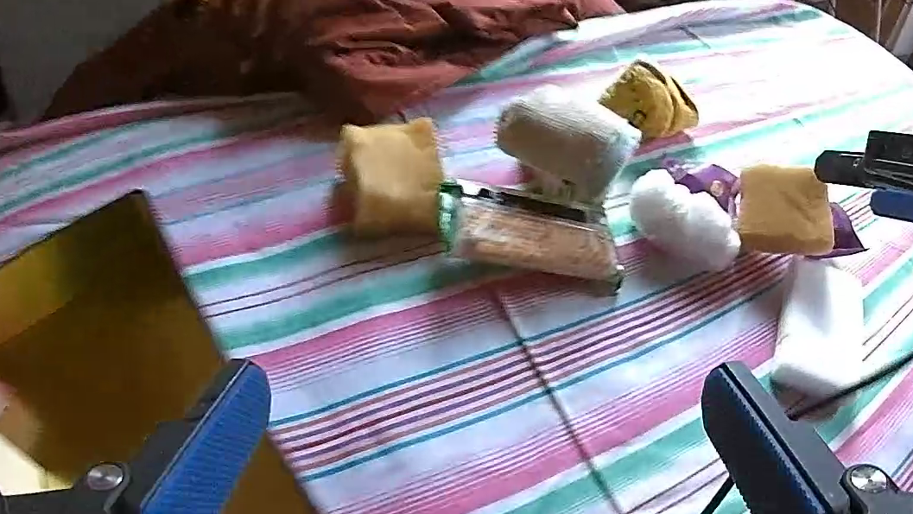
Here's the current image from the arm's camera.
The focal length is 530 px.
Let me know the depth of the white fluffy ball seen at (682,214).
Somewhere near 30.2 cm.
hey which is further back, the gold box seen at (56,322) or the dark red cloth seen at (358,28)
That's the dark red cloth.
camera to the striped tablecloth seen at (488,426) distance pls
Around 23.4 cm.
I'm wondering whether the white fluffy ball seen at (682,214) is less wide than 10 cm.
yes
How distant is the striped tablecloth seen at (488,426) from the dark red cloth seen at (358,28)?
Around 29.5 cm.
